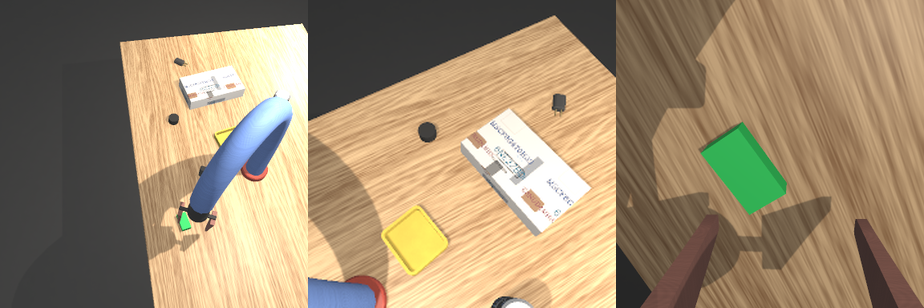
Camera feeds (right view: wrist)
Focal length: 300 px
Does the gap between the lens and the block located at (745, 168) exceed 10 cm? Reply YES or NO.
YES
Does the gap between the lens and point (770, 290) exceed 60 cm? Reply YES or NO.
NO
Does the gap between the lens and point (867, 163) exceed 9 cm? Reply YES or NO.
YES
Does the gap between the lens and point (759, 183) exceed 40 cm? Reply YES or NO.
NO
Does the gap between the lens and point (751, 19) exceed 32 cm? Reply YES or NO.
NO
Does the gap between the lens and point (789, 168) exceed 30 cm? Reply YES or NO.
NO
